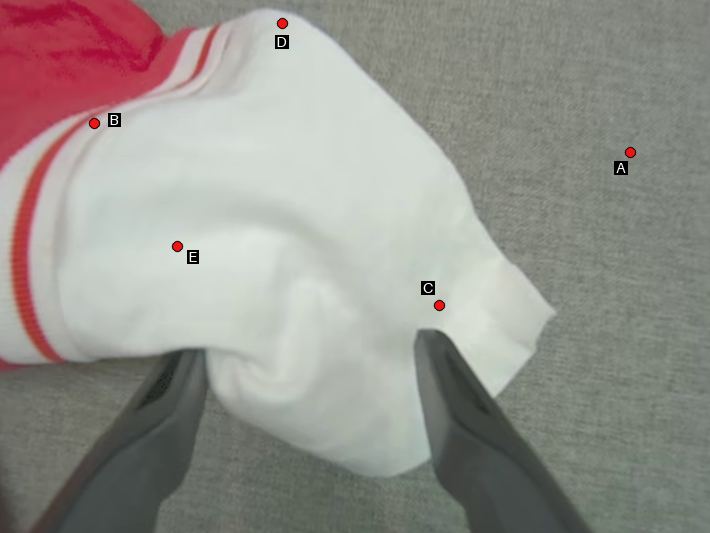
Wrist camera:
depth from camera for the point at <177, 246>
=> It's roughly 9.4 cm from the lens.
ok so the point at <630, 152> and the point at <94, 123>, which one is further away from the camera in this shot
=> Probably the point at <630, 152>.
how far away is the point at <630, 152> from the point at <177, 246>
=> It's about 12.3 cm.
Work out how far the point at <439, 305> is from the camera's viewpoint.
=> It's roughly 11.7 cm from the lens.
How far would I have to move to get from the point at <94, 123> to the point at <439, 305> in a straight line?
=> Estimated: 8.2 cm.
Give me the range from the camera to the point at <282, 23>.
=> The camera is 11.3 cm from the point at <282, 23>.
